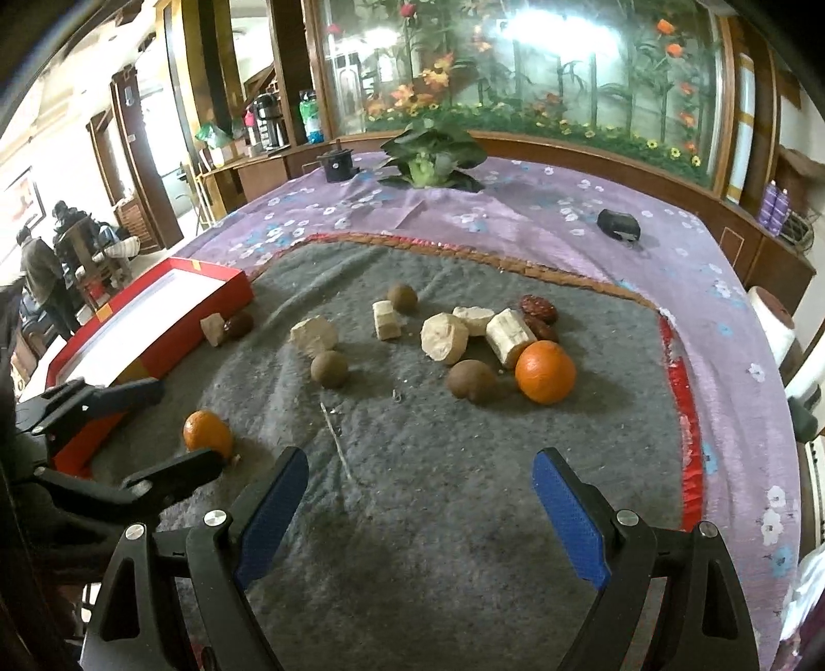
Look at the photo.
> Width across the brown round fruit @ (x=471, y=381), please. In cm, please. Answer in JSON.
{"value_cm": 2.7}
